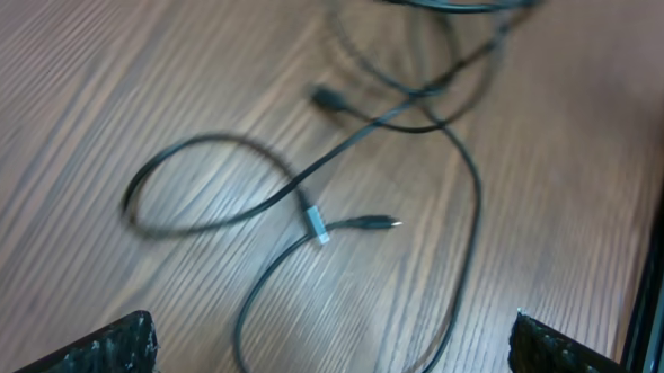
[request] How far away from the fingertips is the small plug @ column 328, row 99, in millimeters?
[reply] 244 mm
